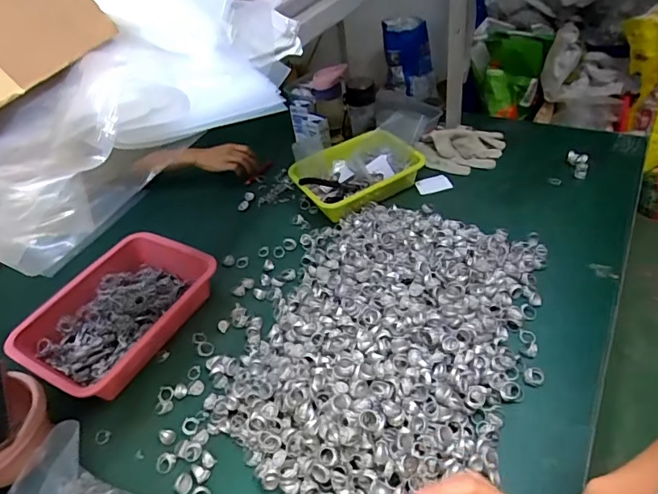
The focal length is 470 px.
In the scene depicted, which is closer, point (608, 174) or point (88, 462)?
point (88, 462)

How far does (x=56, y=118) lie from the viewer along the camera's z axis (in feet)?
1.311

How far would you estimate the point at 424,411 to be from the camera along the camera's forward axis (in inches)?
25.03

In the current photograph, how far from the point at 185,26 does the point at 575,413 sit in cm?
70.7

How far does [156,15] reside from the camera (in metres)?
0.546

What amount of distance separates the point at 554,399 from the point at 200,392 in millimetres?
531

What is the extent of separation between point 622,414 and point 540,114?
48.58 inches

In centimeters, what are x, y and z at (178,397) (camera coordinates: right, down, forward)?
(-23.5, 23.5, 76.2)

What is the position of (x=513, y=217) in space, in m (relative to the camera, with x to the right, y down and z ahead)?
(0.390, -0.061, 0.980)

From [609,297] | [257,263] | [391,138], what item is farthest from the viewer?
[391,138]

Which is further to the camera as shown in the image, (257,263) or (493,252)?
(257,263)

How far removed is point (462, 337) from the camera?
0.696 metres

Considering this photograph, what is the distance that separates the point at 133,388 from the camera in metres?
0.789

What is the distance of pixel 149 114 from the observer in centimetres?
38.7

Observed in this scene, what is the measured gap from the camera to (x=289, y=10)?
2.534 ft

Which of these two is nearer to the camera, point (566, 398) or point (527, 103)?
point (566, 398)

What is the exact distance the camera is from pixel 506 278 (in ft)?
2.639

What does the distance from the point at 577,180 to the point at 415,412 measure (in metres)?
0.688

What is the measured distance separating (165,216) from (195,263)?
0.226 meters

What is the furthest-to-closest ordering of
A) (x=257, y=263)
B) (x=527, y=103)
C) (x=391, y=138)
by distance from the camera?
(x=527, y=103) → (x=391, y=138) → (x=257, y=263)

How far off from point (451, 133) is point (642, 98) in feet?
3.600

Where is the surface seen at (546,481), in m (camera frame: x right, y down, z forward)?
(0.275, 0.296, 0.595)

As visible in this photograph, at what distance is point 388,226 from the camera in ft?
2.971
